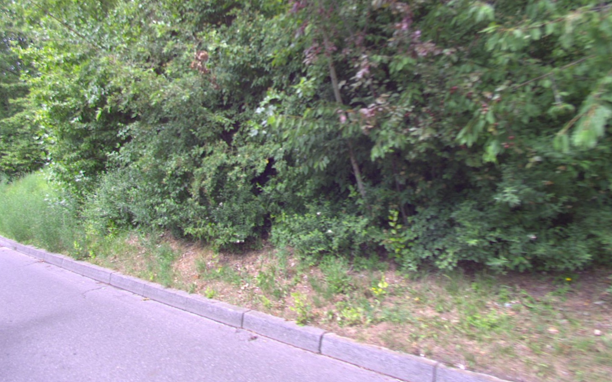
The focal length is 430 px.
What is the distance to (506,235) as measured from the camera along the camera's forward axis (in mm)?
3778

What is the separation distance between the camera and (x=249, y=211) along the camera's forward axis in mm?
5730

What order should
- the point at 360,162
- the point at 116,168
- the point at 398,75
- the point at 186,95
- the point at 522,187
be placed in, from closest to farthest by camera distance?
1. the point at 522,187
2. the point at 398,75
3. the point at 360,162
4. the point at 186,95
5. the point at 116,168

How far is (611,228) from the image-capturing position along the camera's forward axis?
11.8 ft

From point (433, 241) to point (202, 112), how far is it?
125 inches

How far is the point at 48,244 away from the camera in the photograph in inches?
328

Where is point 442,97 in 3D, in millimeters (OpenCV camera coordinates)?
(1096, -733, 3498)

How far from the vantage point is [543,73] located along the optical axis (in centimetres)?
340

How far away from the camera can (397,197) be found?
14.7 feet

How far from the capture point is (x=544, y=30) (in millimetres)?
2602

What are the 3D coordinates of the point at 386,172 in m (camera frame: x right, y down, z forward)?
(0.99, -0.22, 5.30)

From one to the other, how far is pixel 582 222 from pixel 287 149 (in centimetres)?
302

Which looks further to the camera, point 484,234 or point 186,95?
point 186,95

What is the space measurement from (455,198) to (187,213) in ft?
12.4

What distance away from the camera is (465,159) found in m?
4.17

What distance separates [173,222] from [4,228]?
27.2ft

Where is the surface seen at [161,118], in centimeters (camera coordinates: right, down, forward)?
(-242, -118, 706)

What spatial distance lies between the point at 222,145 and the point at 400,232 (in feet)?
7.71

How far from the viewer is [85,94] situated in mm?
7501

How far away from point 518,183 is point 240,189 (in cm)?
355

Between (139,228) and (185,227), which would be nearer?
(185,227)

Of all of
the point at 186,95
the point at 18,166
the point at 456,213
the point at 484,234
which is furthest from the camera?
the point at 18,166

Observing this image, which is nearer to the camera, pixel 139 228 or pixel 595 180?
pixel 595 180
